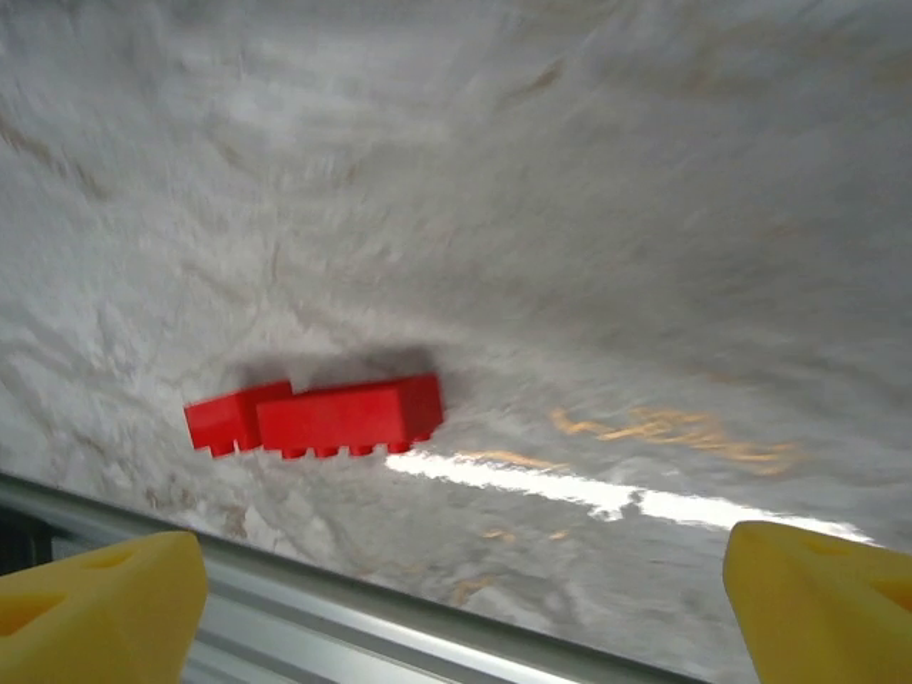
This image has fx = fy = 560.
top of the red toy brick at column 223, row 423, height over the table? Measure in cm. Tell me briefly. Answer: Its top is 3.1 centimetres up.
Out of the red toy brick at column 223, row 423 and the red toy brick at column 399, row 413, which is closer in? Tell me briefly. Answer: The closer one is the red toy brick at column 399, row 413.
